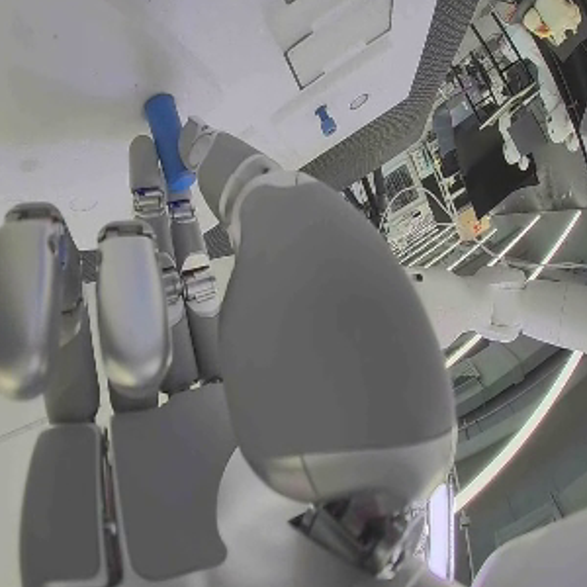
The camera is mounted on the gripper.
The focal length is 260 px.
the spot at pixel (200,40) / the peg at (169,141) distance: 4 centimeters
dist the spot at pixel (263,120) to the spot at pixel (218,10): 10 centimeters
distance the spot at pixel (437,81) to the spot at pixel (237,106): 33 centimeters
measured depth of the peg at (169,141): 10 centimeters
nearest to cam (the spot at pixel (237,106)|the spot at pixel (218,10)): The spot at pixel (218,10)
the spot at pixel (200,40) camera range: 9 centimeters
foreground pick, the spot at pixel (110,24) vs the spot at pixel (437,81): The spot at pixel (110,24)
